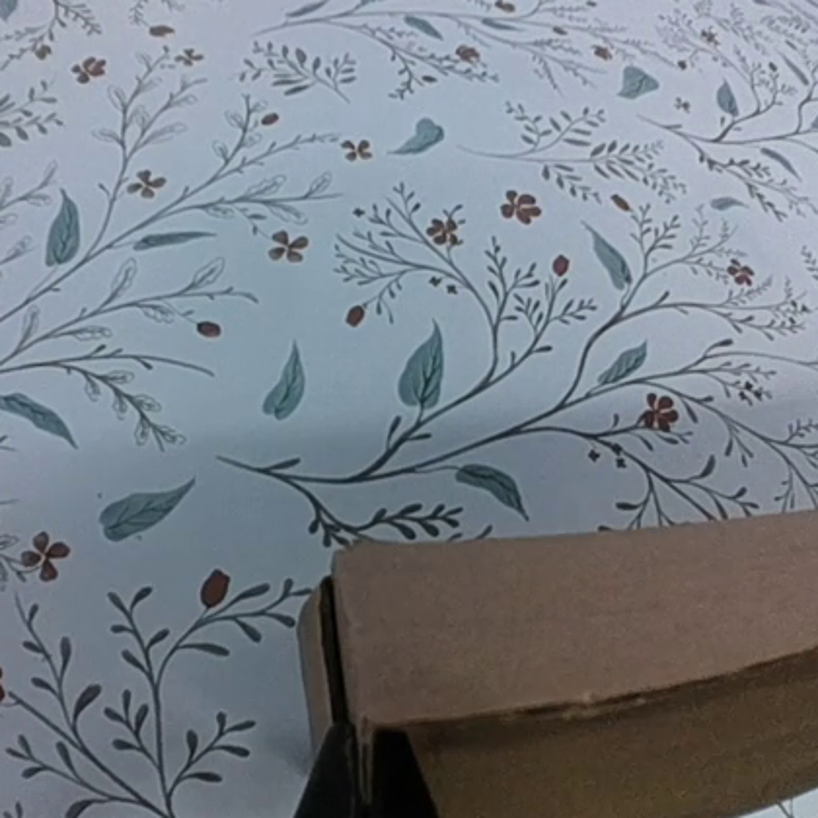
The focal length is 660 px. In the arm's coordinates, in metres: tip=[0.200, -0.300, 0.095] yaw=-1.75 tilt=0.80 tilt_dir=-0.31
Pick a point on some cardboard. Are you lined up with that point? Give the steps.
Cardboard: at (606, 692)
Spot straight below the gripper: (322, 705)
Error right in the picture ≈ 0.025 m
Error up in the picture ≈ 0.010 m
Picture right, in the arm's axes = (cos(yaw), sin(yaw)) = (cos(-1.75), sin(-1.75)) = (-0.178, -0.984)
Picture up, in the arm's axes = (-sin(yaw), cos(yaw)) = (0.984, -0.178)
Move = error right × picture right + error up × picture up = 0.025 × (-0.178, -0.984) + 0.010 × (0.984, -0.178) = (0.005, -0.026) m
Target = tip + move = (0.200, -0.300) + (0.005, -0.026) = (0.205, -0.326) m
Length of the move = √(0.005² + (-0.026)²) = 0.026 m
Lined up (within 0.02 m)? 0.026 ≥ 0.02, so no
